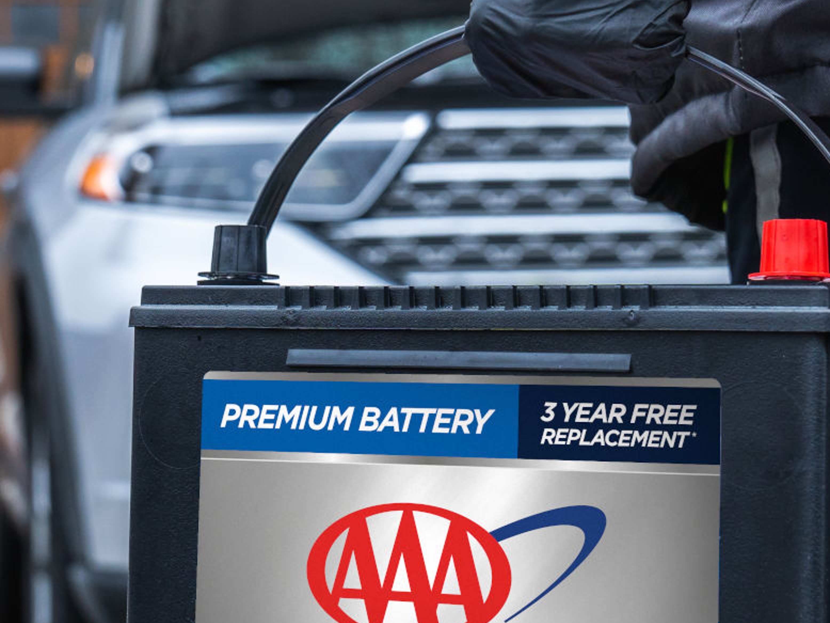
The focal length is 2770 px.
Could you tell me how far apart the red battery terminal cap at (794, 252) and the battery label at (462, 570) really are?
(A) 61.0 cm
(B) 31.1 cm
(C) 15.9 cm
C

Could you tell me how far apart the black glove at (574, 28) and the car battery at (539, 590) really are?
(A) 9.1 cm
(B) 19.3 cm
B

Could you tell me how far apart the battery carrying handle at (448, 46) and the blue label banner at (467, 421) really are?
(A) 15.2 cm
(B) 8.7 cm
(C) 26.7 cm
A

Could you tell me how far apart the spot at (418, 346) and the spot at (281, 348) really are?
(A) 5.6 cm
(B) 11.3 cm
A

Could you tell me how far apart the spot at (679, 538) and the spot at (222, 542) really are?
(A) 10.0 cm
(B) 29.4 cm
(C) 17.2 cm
C

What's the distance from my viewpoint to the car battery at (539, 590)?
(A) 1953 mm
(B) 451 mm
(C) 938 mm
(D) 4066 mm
C

